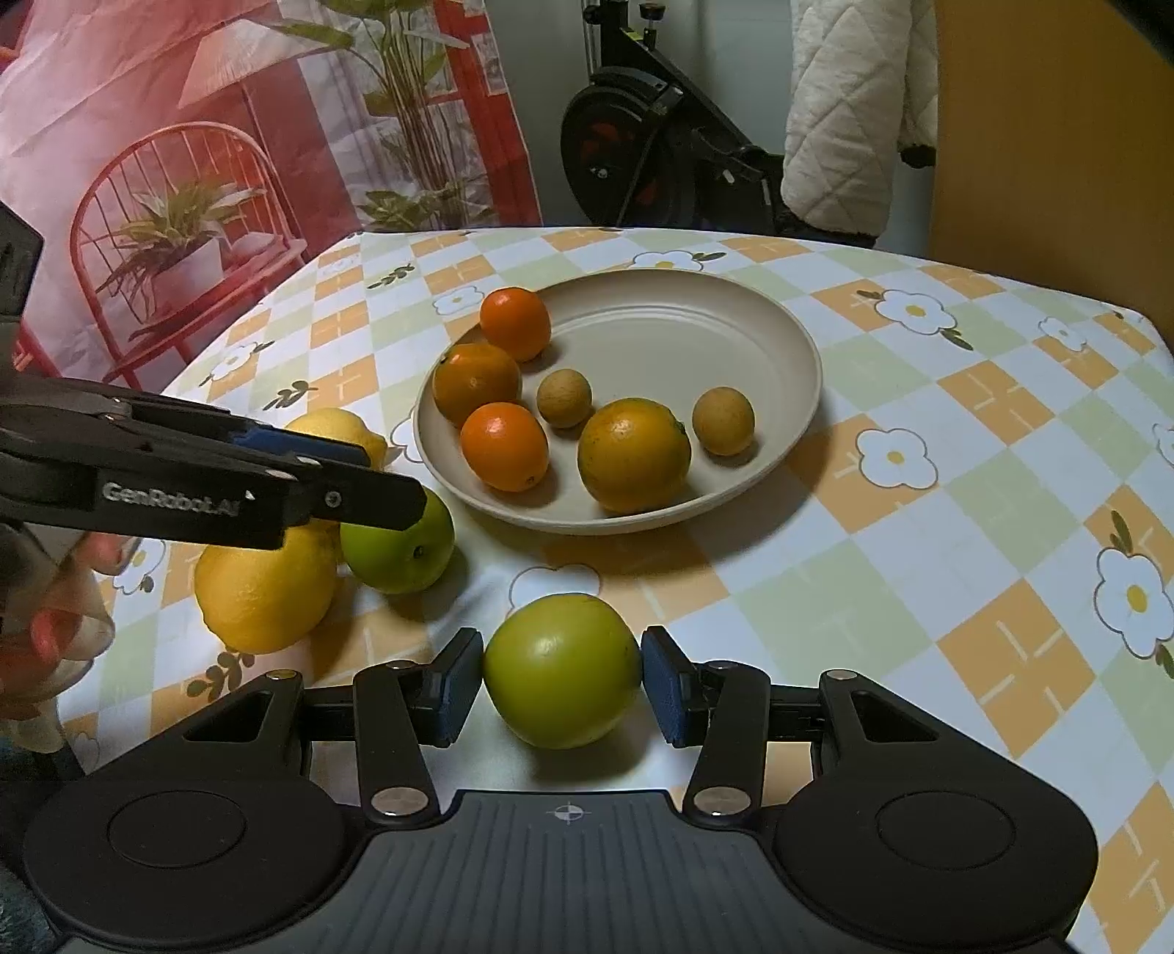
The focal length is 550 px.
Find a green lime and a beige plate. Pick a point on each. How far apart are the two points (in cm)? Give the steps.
Green lime: pixel (560, 660), depth ~ 13.1 cm
Beige plate: pixel (666, 336), depth ~ 29.0 cm
Gap in the image plane ~ 14.6 cm
Depth gap = 29.0 - 13.1 = 15.9 cm
Total distance = sqrt(gap in the image plane**2 + depth gap**2) = sqrt(14.6**2 + 15.9**2) = 21.6 cm
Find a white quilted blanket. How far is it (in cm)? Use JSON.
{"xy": [886, 97], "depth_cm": 43.0}
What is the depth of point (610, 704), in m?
0.134
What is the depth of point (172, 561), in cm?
27.9
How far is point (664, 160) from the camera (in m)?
1.003
